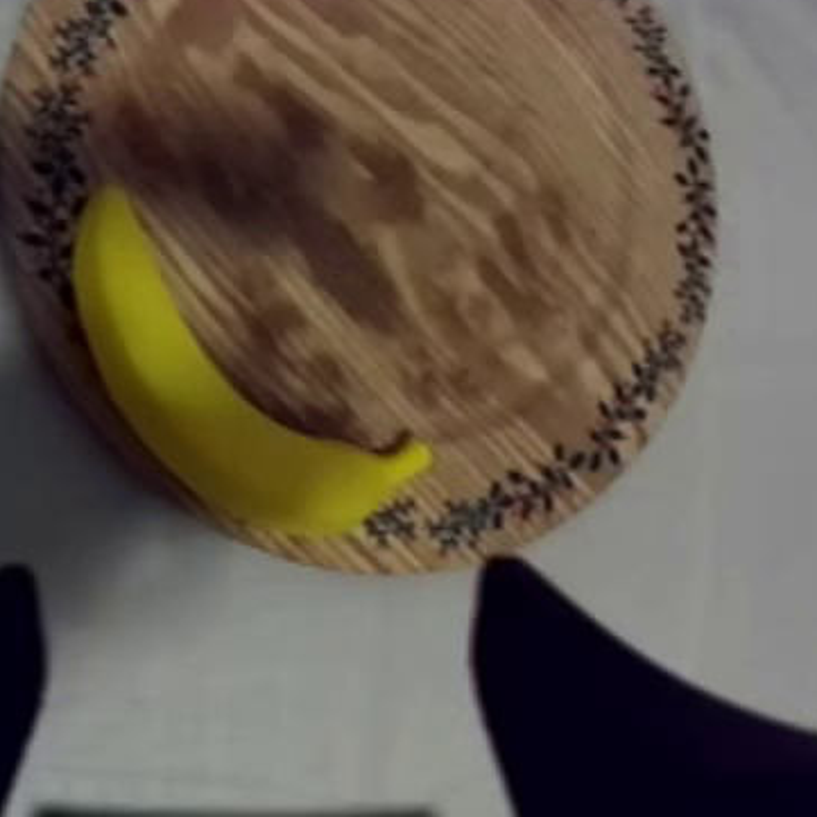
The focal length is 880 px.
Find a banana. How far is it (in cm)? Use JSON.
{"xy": [297, 485], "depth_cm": 27.4}
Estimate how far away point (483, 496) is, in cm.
33.0
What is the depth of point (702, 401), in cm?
37.7
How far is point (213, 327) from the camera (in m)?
0.299
